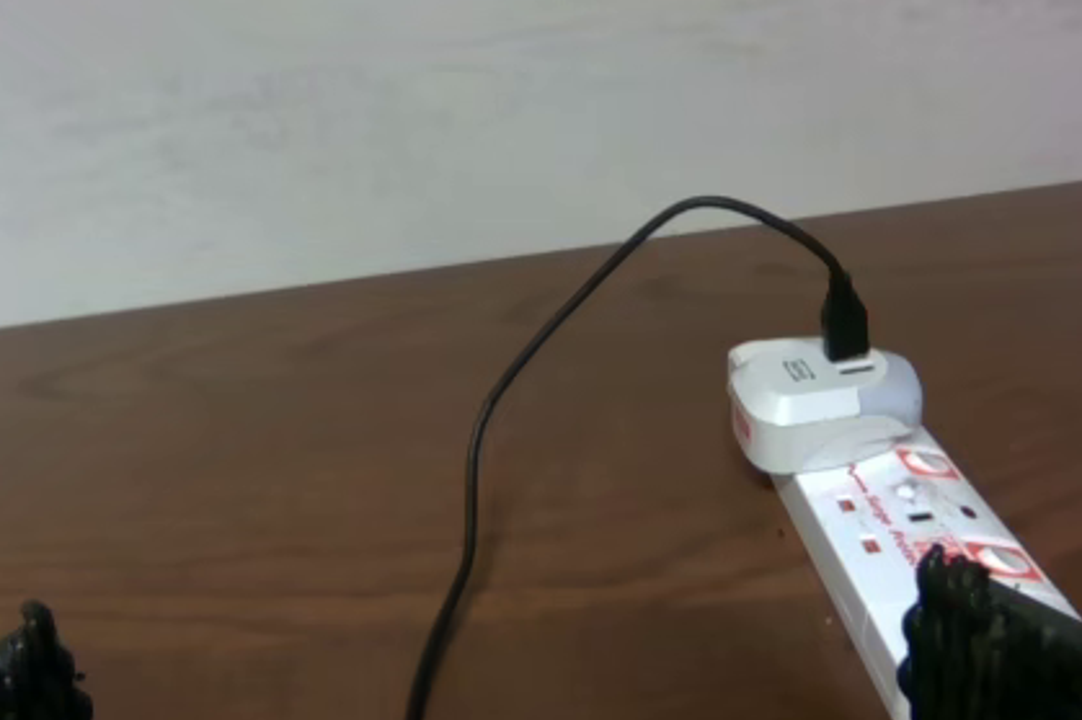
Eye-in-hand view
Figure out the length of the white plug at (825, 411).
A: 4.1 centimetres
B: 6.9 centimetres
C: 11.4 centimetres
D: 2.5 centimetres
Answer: B
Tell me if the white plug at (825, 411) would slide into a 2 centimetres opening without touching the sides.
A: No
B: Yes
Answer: A
